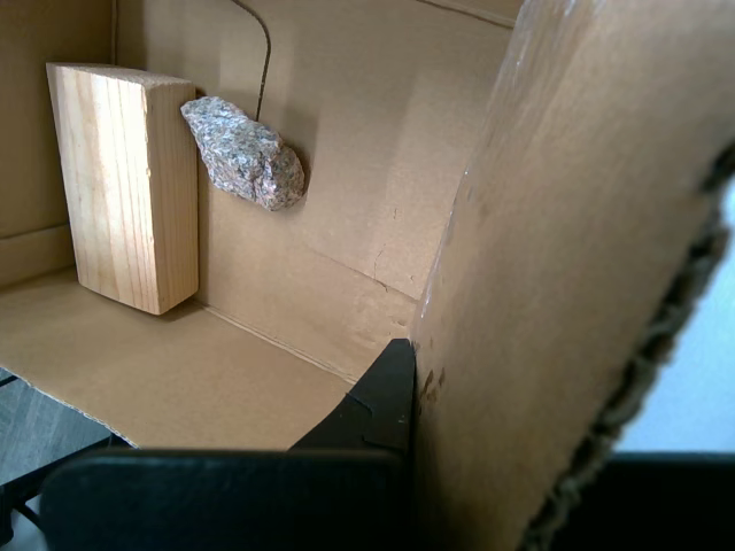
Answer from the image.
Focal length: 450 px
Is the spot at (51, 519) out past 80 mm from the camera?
Nope
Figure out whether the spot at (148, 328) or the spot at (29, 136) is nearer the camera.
Between the spot at (29, 136) and the spot at (148, 328), the lens is nearest to the spot at (29, 136).
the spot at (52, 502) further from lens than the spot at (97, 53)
Nope
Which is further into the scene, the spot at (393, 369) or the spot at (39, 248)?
Of the two, the spot at (393, 369) and the spot at (39, 248), the farther is the spot at (39, 248).
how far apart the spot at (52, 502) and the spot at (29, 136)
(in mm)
As the crow flies, the spot at (52, 502) to the spot at (29, 136) is 227 mm.
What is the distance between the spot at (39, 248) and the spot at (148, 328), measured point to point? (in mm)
The straight-line distance between the spot at (39, 248) and the spot at (148, 328) is 68 mm.
